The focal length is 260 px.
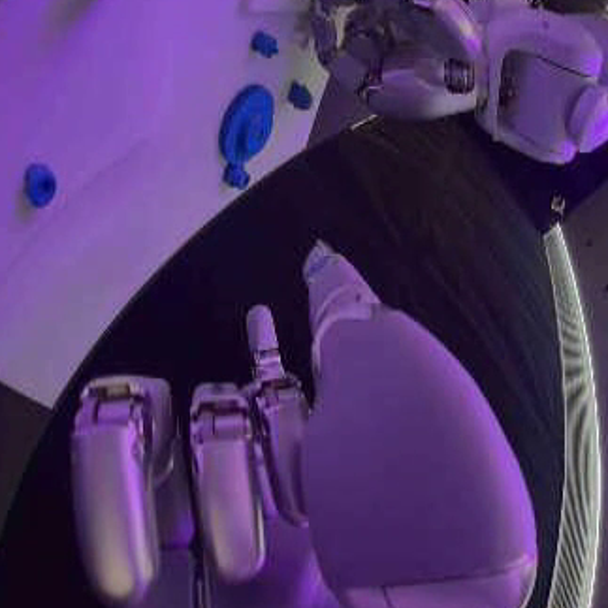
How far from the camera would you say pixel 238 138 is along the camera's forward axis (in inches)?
8.04

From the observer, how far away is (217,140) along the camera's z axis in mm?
200

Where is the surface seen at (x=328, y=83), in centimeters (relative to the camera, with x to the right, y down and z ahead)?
(2.5, -23.2, 29.1)

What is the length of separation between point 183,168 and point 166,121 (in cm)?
4.3

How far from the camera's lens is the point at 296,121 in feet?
0.961

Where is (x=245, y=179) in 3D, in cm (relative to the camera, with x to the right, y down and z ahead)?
(-5.8, -9.8, 23.9)

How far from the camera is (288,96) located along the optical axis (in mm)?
244

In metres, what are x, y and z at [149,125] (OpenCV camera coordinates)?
(-0.096, -0.092, 0.131)

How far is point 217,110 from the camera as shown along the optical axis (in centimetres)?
17.7

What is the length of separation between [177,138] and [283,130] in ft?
0.499

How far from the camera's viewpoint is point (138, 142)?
0.429 ft

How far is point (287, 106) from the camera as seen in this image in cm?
25.4

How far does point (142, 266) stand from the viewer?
0.198 meters

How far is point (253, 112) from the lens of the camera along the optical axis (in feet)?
0.638

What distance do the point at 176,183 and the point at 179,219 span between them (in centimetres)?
3.5
